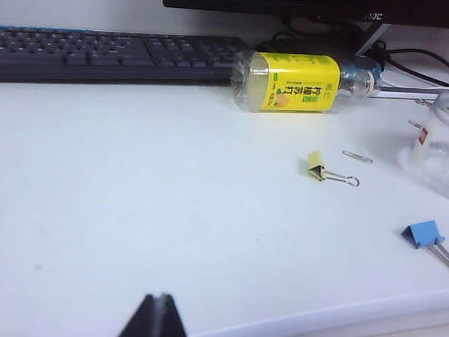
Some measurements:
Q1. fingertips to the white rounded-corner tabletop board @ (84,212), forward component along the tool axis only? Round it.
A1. about 0.16 m

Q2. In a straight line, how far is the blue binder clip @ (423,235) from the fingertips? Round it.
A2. about 0.27 m

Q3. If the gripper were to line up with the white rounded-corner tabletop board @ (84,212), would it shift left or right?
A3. left

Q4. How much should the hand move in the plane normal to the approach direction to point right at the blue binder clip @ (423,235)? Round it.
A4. right: 0.17 m, down: 0.13 m

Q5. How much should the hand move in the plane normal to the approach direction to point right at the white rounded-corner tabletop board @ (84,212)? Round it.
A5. left: 0.07 m, down: 0.10 m

